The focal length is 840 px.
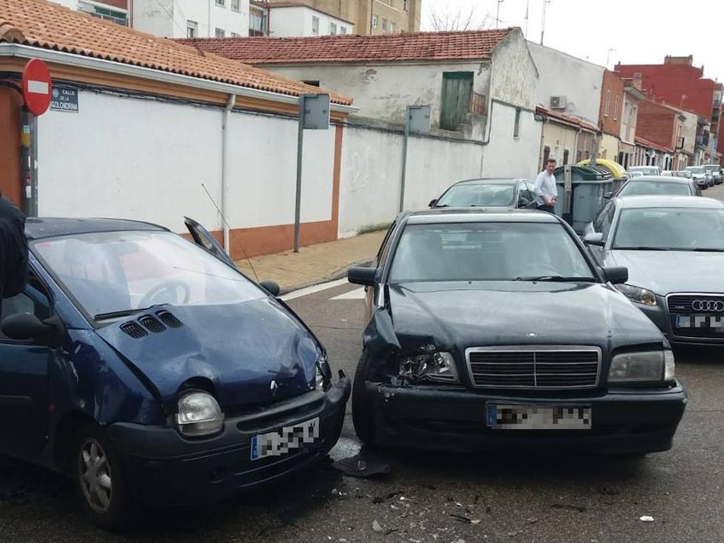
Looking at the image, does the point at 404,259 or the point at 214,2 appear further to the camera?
the point at 214,2

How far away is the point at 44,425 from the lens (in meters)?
4.04

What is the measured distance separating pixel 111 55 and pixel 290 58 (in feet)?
57.7

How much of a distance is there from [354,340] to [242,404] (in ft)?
15.3

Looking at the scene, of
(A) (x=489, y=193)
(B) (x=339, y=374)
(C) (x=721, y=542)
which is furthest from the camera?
(A) (x=489, y=193)

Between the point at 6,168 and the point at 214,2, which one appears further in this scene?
the point at 214,2

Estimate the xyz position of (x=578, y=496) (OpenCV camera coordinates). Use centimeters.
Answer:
(116, 121, 457)

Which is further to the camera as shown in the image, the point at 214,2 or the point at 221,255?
the point at 214,2

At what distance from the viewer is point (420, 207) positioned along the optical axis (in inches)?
929

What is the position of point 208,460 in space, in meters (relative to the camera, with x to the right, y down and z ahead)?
(-0.69, 0.85, 3.72)

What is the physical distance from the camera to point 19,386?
13.5 feet

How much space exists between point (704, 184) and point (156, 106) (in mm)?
49283

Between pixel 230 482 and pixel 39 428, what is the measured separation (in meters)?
1.04

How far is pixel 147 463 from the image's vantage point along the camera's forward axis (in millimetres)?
3660

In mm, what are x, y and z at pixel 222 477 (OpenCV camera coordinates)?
(-638, 945, 3794)

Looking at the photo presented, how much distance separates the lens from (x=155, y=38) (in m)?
18.0

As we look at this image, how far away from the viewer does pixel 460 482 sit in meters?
4.71

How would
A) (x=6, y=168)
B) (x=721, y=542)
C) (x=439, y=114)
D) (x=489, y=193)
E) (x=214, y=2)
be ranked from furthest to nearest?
(x=214, y=2)
(x=439, y=114)
(x=489, y=193)
(x=6, y=168)
(x=721, y=542)

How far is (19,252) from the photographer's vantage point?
305 cm

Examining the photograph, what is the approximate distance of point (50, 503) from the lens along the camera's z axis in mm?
4256

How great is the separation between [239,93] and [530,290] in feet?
33.5

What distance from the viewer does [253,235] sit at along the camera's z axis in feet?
50.5

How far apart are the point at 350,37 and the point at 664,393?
27388mm
